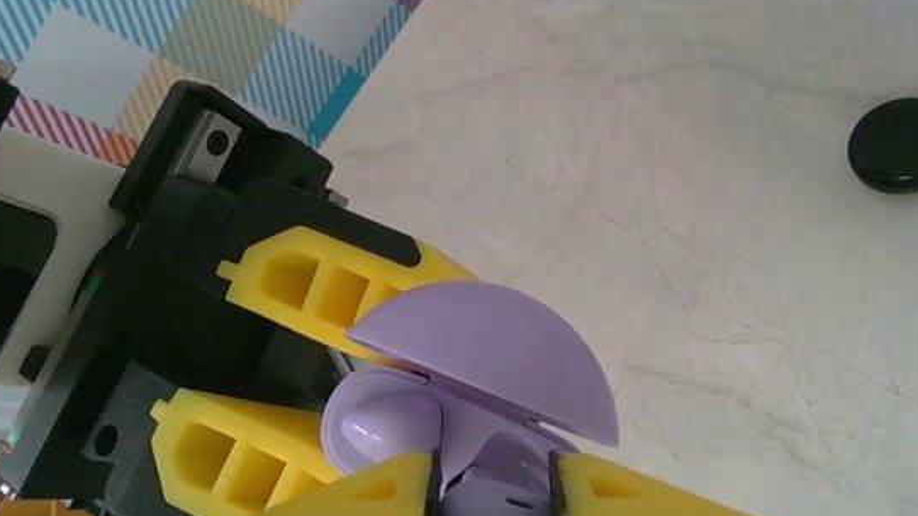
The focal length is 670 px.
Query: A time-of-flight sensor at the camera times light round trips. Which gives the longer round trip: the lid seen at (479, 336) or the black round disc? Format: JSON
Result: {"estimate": "the black round disc"}
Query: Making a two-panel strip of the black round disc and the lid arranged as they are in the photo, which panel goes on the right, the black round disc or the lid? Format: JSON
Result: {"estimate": "the black round disc"}
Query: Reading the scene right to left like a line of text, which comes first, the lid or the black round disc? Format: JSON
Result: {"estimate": "the black round disc"}
